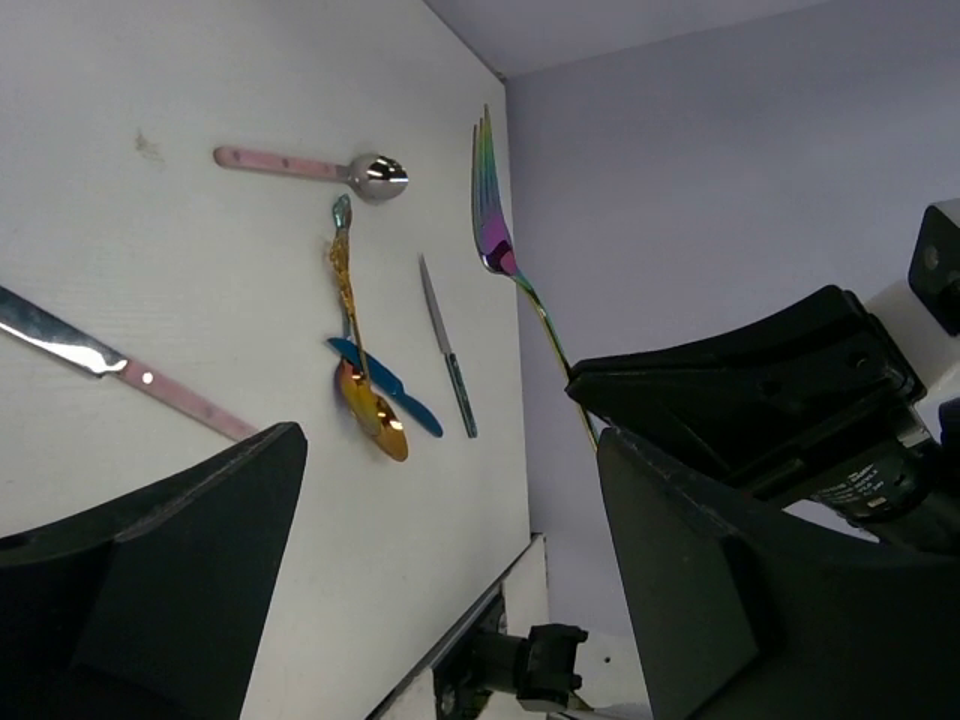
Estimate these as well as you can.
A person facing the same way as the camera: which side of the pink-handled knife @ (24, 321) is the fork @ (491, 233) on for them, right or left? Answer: Right.
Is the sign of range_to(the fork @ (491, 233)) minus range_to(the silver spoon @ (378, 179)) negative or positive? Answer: Negative.
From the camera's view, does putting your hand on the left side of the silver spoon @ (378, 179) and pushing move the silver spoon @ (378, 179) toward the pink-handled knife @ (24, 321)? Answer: No.
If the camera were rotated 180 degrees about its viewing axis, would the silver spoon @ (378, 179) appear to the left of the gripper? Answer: No.
